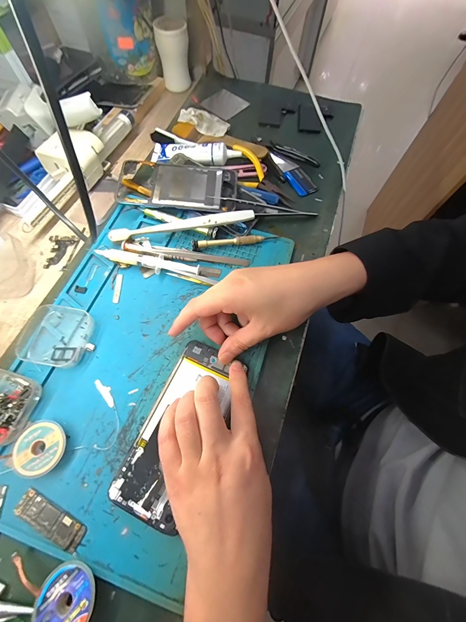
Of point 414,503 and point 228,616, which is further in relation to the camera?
point 414,503

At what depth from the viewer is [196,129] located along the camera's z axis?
0.414 metres

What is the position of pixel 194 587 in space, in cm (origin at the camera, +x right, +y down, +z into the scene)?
(-2.6, 18.5, 17.2)

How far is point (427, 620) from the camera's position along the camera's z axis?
7.72 inches

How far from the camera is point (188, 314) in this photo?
0.799ft

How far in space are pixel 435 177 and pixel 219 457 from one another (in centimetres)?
98.8

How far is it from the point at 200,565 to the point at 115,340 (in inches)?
8.23

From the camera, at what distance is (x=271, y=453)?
243 millimetres

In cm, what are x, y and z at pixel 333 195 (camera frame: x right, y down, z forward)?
(14.7, -16.9, 37.5)

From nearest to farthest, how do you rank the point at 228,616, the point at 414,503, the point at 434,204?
the point at 228,616, the point at 414,503, the point at 434,204

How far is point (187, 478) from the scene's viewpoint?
193 mm

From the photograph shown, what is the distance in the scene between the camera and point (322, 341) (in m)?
0.543

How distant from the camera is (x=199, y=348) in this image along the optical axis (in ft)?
0.903

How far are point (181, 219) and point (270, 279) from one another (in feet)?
0.576

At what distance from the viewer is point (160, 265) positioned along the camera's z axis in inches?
12.18

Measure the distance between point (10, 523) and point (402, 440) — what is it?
15.88 inches

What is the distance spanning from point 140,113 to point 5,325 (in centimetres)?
38.4

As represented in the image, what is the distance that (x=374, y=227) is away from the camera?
107.0 centimetres

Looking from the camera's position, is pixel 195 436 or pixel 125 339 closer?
pixel 195 436

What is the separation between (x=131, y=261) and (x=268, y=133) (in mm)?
330

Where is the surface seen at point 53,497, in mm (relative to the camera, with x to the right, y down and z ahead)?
(-157, 164, 224)

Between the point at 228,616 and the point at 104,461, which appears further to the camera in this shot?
the point at 104,461

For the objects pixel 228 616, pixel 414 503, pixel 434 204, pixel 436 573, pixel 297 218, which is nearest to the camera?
pixel 228 616
